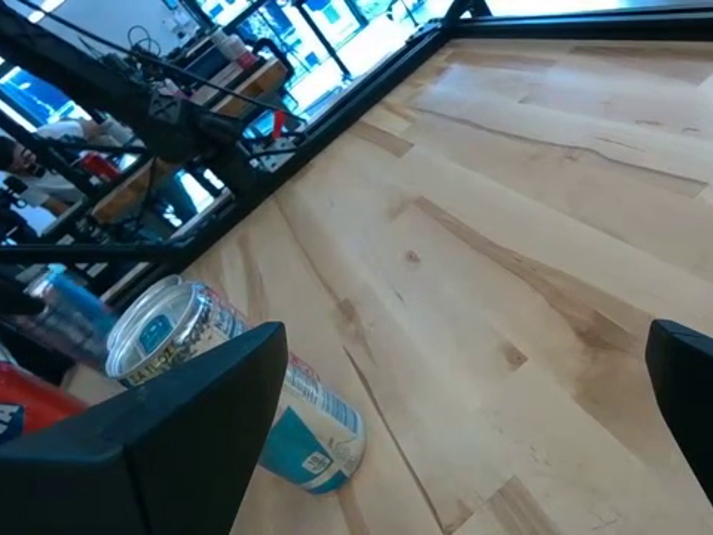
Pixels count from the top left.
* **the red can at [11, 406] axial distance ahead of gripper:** 21.5 centimeters
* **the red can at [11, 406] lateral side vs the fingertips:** left
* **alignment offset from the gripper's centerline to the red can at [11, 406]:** 33.5 centimeters left and 17.5 centimeters down
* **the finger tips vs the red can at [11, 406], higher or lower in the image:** higher
